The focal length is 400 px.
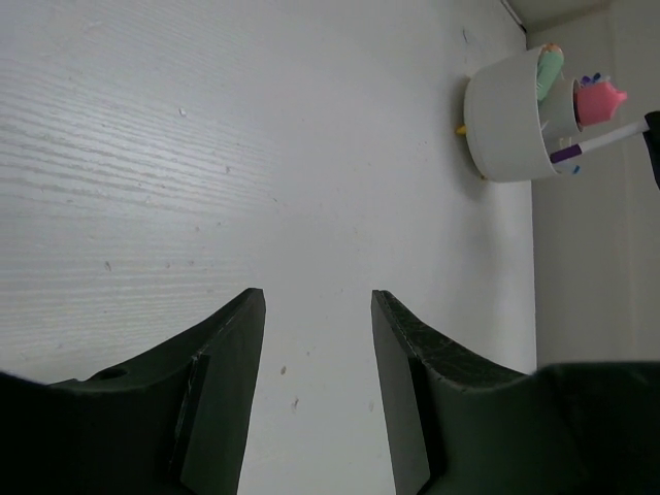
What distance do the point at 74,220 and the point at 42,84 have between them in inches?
2.38

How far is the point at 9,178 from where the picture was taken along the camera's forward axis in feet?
0.543

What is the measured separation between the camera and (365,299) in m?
0.340

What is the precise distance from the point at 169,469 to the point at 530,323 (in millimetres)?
701

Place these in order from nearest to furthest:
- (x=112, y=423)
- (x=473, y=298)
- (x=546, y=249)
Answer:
1. (x=112, y=423)
2. (x=473, y=298)
3. (x=546, y=249)

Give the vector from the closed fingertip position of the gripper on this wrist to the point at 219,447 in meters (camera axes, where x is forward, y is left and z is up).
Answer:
(-0.058, 0.020, -0.028)

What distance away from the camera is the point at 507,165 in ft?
1.521

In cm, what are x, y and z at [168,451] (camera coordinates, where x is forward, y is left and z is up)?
(6.4, 2.6, -3.2)

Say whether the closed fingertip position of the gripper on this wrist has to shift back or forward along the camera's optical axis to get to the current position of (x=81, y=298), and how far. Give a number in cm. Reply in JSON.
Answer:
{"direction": "forward", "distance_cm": 3.4}

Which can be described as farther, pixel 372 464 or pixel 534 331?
pixel 534 331

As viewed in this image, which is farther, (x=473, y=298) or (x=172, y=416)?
(x=473, y=298)

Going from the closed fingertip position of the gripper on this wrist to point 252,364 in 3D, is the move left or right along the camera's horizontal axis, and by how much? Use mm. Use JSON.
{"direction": "left", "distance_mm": 19}

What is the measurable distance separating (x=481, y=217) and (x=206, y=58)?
40.3 centimetres

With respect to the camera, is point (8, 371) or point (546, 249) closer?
point (8, 371)

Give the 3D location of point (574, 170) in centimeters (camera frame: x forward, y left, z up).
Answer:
(47.9, -29.0, 9.9)

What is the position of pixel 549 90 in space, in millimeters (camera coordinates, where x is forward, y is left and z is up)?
(426, -231, 174)

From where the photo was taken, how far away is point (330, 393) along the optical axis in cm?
30.3

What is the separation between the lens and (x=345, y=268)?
0.322 m

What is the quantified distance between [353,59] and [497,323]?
400 millimetres

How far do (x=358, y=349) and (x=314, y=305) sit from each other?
2.52 inches

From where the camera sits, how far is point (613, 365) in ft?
0.112

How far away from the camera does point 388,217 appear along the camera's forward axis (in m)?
0.369

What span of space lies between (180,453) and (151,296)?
15.4cm

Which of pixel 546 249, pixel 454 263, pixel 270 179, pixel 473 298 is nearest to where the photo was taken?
pixel 270 179

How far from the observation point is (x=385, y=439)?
35.2 centimetres

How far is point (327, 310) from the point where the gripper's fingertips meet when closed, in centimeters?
15.8

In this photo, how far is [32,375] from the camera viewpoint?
16.9cm
